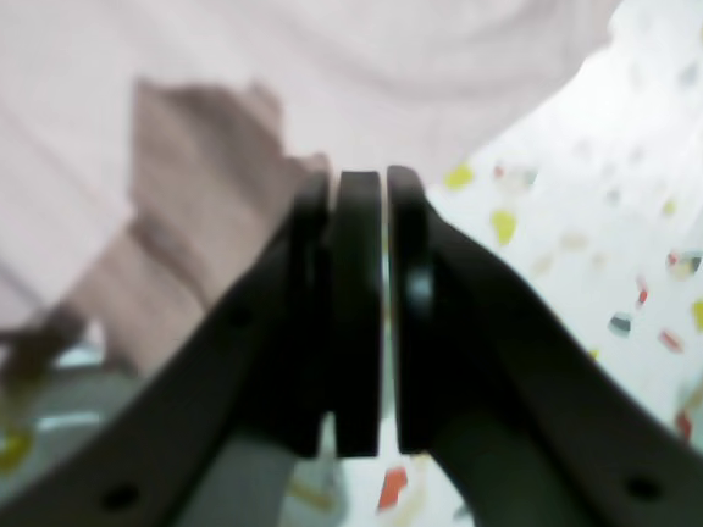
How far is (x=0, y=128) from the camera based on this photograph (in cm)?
17.8

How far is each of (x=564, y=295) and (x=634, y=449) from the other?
7.50 inches

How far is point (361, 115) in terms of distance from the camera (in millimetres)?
212

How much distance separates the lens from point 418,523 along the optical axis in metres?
0.230

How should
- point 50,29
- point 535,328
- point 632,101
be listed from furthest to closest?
point 632,101
point 50,29
point 535,328

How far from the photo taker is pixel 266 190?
0.669 ft

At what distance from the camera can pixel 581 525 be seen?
5.7cm

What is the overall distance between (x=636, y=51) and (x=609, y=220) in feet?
0.214

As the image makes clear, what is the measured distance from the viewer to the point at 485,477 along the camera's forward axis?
0.081 m

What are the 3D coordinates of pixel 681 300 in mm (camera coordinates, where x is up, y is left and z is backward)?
(-15, -132, -262)

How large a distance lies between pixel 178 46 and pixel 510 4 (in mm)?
114

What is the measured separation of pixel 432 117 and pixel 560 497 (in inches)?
6.89

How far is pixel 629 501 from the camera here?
5.6cm

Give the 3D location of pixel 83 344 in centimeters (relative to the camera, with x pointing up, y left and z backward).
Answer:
(-2.2, 7.4, -19.0)

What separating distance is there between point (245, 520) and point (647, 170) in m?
0.226

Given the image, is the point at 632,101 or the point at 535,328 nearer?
the point at 535,328

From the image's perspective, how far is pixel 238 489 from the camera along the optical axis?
0.073 m

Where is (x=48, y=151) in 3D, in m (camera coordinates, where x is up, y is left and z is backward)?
(0.030, 0.081, -0.182)

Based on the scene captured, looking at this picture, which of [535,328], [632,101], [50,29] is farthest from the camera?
[632,101]

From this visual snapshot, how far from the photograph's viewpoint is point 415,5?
0.702ft

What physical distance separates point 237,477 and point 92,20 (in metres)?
0.152
